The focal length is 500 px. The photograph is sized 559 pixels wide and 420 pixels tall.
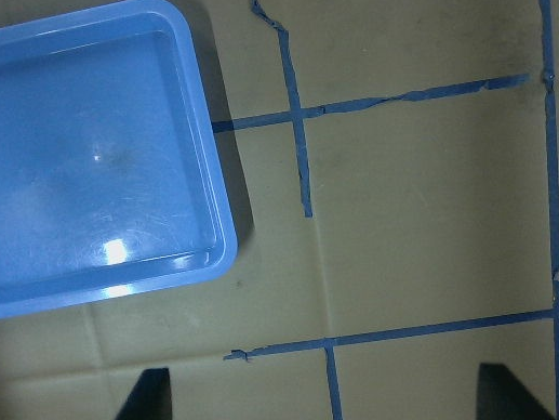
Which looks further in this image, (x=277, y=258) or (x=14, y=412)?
(x=14, y=412)

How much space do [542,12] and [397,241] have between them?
9.83 inches

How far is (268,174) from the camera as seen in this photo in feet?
1.618

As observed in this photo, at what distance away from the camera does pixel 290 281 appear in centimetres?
51.9

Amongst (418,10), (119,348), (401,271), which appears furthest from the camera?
(119,348)

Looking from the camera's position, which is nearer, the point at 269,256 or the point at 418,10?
the point at 418,10

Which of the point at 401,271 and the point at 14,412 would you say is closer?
the point at 401,271

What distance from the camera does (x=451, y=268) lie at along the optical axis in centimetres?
51.0

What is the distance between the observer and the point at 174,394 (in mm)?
556

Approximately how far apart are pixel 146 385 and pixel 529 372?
0.515 meters

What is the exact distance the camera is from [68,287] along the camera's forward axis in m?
0.517

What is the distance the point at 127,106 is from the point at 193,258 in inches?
6.37

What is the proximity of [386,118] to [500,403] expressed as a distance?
0.374 meters

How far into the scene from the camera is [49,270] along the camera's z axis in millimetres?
527

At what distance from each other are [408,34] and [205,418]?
0.451 m

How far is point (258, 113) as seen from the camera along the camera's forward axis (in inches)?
18.87

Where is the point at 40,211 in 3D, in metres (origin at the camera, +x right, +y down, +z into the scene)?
(-0.242, 0.002, 0.511)

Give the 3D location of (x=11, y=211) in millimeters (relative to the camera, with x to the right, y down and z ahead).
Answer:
(-272, 2, 512)

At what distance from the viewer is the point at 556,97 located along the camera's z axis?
0.466 metres

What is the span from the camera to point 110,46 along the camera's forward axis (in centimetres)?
46.8

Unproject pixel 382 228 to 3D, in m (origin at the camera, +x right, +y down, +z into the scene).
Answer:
(0.103, 0.019, 0.502)

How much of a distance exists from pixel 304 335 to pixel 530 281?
0.777 ft

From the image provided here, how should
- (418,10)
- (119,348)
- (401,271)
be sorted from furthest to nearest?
(119,348) > (401,271) > (418,10)
